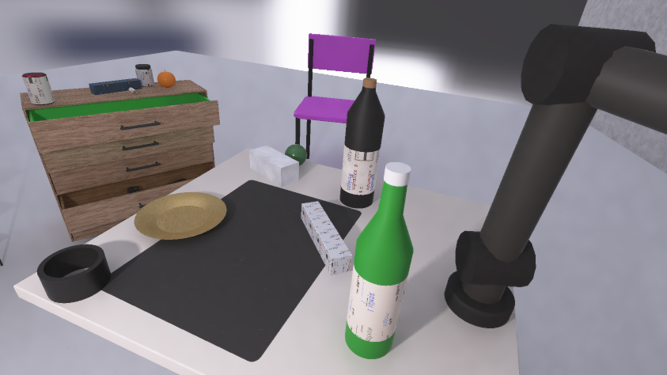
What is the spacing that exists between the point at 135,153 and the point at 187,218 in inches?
38.98

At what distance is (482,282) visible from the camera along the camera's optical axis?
21.90 inches

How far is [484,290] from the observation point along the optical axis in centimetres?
57.8

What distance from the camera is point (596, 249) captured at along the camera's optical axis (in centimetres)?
185.3

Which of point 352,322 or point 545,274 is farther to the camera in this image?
point 545,274

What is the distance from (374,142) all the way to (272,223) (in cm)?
29.9

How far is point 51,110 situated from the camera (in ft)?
4.774

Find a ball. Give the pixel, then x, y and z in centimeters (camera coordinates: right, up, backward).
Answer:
(297,153), at (-10.6, 10.1, -103.7)

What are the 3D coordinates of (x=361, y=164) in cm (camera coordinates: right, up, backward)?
(6.8, 5.3, -83.2)

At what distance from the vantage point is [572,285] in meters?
1.595

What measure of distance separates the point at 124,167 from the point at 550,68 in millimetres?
1727

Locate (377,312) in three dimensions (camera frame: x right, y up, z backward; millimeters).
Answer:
(59, -169, -476)

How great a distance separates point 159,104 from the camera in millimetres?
1699

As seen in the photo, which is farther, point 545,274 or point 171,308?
point 545,274

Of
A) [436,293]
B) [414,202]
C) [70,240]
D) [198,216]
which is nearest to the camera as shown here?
[436,293]

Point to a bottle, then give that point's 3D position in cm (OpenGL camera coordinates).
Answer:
(361, 147), at (6.6, 9.2, -81.1)

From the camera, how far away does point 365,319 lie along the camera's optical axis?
0.488m

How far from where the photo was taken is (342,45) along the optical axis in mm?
2211

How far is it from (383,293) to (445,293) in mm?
234
